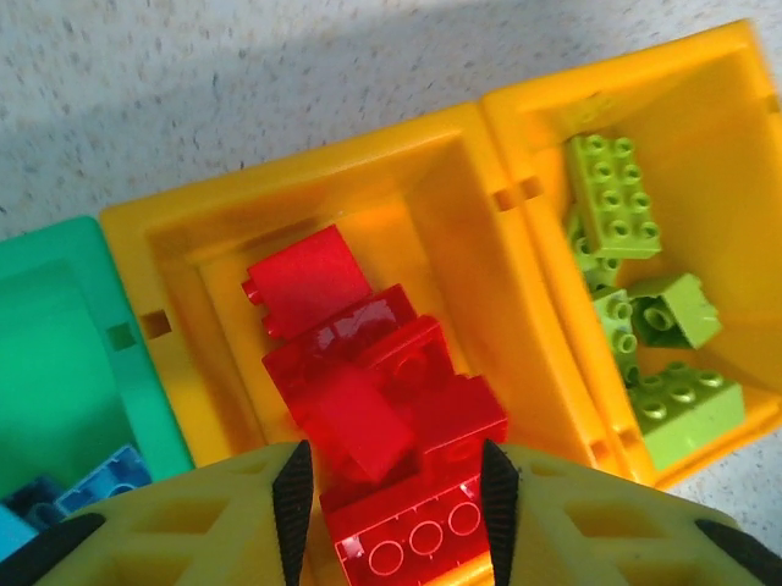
In a frame centered on the green brick seen at (620, 228) with image x pointing right, is the x coordinate of the red lego seen at (308, 281) positive or negative? -> negative
If a crop box centered on the red lego seen at (308, 281) were slid until it was centered on the green brick seen at (620, 228), would it slide right or left? -> right
